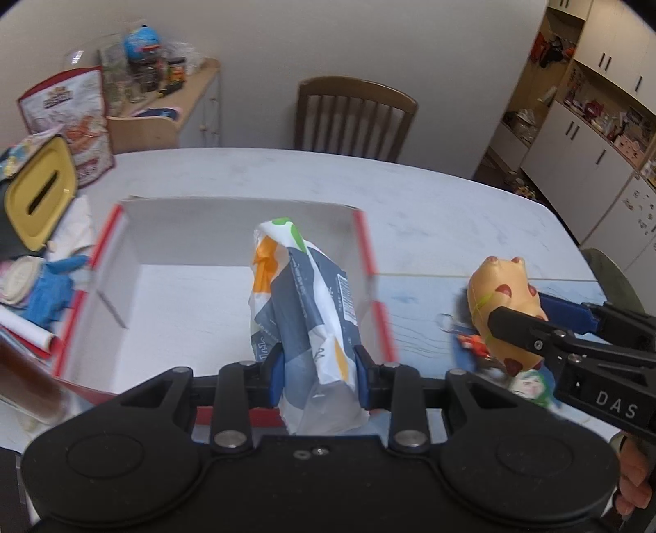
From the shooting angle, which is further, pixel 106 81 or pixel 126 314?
pixel 106 81

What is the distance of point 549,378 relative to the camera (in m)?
0.357

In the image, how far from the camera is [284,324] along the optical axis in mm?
139

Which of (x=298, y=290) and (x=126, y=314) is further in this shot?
(x=126, y=314)

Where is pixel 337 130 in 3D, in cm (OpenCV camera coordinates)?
(6.0, -58.5, 109.3)

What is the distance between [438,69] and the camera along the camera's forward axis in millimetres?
962

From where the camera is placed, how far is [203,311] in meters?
0.340

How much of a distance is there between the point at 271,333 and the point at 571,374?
141 mm

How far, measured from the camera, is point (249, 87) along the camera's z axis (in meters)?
0.970

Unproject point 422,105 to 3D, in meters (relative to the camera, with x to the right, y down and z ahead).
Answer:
(0.426, -0.744, 1.101)

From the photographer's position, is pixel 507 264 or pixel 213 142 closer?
pixel 507 264

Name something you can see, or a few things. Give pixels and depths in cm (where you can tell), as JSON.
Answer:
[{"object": "wooden chair", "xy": [355, 117], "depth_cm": 106.1}, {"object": "blue cloth", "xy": [49, 293]}, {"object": "yellow-lidded bin", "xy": [39, 199]}, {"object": "open red box", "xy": [367, 263], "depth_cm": 28.7}]

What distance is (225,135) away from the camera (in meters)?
1.127

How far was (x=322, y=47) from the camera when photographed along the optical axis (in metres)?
0.878

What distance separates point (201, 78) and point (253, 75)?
24.8cm

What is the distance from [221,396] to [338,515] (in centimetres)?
5.1

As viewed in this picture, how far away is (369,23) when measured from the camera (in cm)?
80.8

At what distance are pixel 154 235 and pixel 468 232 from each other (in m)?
0.516
